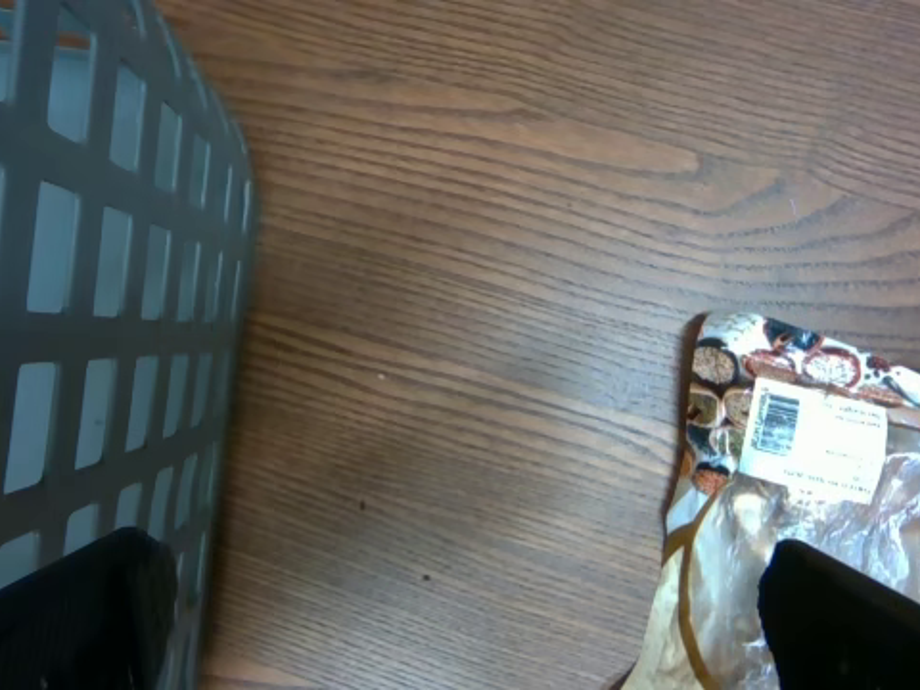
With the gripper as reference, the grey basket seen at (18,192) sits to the left.
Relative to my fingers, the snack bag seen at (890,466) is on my right.
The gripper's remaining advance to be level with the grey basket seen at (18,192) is 2.0 inches.
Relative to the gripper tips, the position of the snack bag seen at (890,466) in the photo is higher.
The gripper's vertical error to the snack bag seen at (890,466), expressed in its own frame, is 3.0 inches down.
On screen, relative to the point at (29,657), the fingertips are higher.
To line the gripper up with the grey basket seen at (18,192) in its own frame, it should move 3.4 inches to the left and 1.8 inches up.
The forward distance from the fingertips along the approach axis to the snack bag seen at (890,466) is 4.9 inches.
